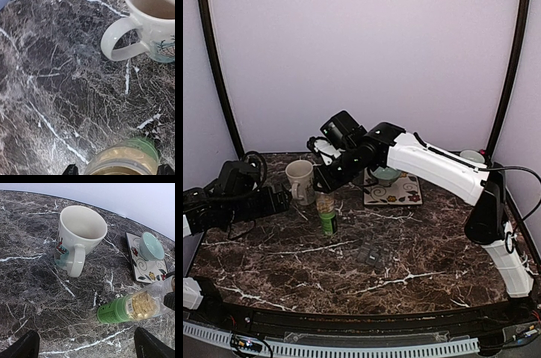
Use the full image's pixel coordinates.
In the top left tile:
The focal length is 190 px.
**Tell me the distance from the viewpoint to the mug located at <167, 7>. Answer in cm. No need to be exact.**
about 23 cm

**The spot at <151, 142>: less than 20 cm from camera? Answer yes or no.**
no

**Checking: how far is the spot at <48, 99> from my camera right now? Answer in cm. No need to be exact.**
about 33 cm

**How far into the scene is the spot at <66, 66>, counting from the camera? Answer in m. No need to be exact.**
about 0.34 m

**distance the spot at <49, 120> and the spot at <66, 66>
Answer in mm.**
about 96 mm

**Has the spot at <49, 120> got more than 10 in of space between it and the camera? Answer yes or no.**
yes

